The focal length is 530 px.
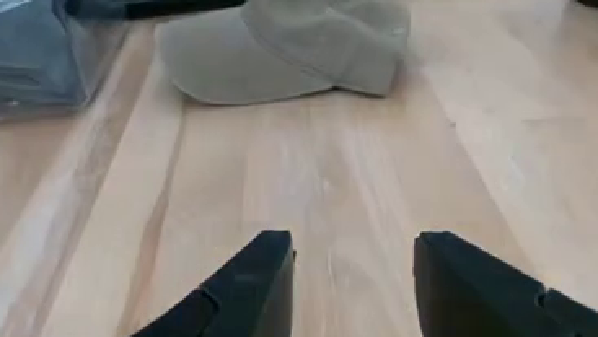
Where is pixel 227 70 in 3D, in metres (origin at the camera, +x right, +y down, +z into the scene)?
(-0.055, -0.076, 0.406)

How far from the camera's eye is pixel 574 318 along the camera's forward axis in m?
0.067

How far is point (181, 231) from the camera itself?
11.68 inches

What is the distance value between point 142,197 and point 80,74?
0.502 ft

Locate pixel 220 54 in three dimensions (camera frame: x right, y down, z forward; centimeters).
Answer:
(-6.1, -8.9, 40.8)

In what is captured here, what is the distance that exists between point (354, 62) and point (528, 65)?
139 millimetres

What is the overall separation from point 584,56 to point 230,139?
0.928 ft

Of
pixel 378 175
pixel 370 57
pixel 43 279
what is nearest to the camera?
pixel 43 279

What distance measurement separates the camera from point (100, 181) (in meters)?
0.345

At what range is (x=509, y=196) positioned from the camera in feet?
0.952

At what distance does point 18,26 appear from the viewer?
37.0 cm

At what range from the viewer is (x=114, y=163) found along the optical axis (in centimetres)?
36.1

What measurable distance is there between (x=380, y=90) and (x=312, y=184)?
0.111 metres

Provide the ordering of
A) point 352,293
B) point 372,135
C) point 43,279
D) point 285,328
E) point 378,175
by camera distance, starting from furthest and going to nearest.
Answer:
point 372,135, point 378,175, point 43,279, point 352,293, point 285,328

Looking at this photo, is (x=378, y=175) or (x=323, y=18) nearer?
(x=378, y=175)

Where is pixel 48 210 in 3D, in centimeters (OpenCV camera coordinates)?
(-15.4, 2.6, 32.5)

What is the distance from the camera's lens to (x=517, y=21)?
47.5 cm

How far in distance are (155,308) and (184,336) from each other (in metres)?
0.206

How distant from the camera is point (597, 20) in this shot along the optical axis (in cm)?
45.8

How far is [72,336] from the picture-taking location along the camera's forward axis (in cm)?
24.7

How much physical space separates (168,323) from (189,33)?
38.3 centimetres

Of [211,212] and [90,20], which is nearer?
[211,212]

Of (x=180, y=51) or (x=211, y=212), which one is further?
(x=180, y=51)
